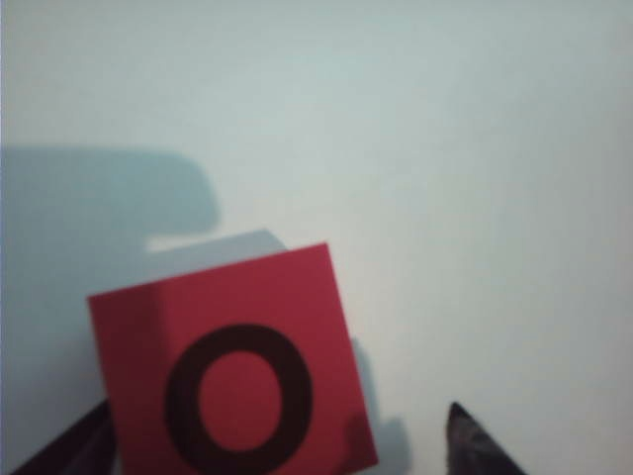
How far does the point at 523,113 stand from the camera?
176 millimetres

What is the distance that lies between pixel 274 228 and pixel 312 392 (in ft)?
0.219

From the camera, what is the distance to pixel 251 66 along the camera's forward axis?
15.5 centimetres

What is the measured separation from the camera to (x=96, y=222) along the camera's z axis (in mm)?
140

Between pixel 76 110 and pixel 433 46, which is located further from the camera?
pixel 433 46

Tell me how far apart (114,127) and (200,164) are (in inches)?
1.13

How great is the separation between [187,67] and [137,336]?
0.098m

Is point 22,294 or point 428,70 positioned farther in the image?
point 428,70

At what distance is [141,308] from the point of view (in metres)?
0.091

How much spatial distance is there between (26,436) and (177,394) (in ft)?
0.241

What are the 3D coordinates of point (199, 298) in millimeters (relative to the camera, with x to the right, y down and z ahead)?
(-26, 12, 93)

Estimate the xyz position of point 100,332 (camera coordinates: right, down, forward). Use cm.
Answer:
(-4.4, 1.8, 8.9)

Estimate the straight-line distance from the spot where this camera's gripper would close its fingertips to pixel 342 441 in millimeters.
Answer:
14

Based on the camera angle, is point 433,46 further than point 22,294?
Yes

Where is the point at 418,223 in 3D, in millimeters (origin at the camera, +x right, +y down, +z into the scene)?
(34, -6, 162)

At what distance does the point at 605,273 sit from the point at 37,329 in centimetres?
19.9

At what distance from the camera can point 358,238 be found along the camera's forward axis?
6.17 inches

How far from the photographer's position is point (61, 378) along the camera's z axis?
0.437 feet

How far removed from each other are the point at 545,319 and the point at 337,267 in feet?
0.268

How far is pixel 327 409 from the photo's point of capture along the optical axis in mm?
97

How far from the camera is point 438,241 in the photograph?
16.3 centimetres

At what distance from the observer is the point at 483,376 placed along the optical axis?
161mm

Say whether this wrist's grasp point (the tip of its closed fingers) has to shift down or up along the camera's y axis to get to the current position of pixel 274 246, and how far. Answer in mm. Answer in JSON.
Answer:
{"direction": "up", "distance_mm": 35}

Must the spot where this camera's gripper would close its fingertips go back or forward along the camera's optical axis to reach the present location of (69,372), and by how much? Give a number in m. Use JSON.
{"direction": "forward", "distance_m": 0.039}

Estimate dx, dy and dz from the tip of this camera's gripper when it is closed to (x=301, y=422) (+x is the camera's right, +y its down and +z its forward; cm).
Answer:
(0.4, 0.1, 0.1)
